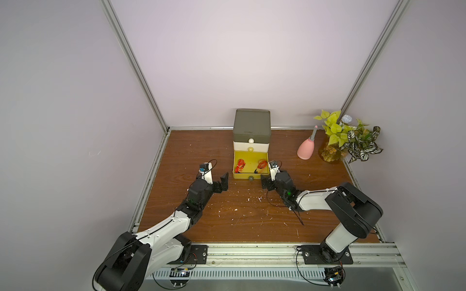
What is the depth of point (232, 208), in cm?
88.5
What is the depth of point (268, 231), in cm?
81.5
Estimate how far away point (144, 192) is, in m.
0.996
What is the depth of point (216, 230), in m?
0.824
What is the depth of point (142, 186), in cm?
101.5
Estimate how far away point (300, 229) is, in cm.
81.6
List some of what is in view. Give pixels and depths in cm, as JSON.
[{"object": "cream middle drawer", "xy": [237, 146], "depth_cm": 99.0}, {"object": "olive green top drawer", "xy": [251, 137], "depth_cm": 93.6}, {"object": "pink vase", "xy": [305, 150], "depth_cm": 102.4}, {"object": "three-tier drawer cabinet", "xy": [252, 127], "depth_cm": 94.6}]
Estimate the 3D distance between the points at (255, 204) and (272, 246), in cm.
19.8
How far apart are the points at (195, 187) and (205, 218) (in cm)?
30.1
